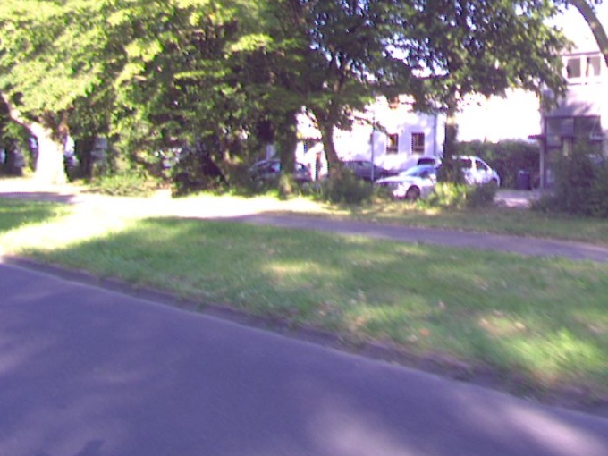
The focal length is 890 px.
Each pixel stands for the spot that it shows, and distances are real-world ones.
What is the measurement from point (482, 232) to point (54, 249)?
22.5 feet

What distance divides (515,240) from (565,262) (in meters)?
3.45

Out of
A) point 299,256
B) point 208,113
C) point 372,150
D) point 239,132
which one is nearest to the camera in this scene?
point 299,256

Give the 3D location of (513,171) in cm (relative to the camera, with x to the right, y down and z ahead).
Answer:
(1184, -304, 4966)

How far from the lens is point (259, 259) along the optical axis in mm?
11300

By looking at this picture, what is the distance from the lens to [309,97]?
95.7 feet

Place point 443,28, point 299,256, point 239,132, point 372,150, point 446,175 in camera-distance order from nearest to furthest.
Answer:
point 299,256 < point 443,28 < point 446,175 < point 239,132 < point 372,150

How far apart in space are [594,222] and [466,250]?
676cm

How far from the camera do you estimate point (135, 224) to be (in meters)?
15.9

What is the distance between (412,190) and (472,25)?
288 inches

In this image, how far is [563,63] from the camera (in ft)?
87.1

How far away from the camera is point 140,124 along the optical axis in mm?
36160

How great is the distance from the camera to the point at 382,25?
98.0 feet

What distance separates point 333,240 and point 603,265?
4.31 meters

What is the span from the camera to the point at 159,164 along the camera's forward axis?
36972 millimetres

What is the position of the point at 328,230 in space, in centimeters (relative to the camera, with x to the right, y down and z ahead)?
(45, 4, 1537)

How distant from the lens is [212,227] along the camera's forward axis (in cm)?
1578

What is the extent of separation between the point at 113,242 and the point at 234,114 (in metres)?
22.9

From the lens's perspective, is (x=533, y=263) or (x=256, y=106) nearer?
(x=533, y=263)

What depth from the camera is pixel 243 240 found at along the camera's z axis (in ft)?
43.0

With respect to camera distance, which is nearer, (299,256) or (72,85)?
(299,256)

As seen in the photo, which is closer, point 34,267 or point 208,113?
point 34,267

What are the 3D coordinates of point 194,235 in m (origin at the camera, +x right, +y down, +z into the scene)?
(-1.61, 0.09, 14.52)
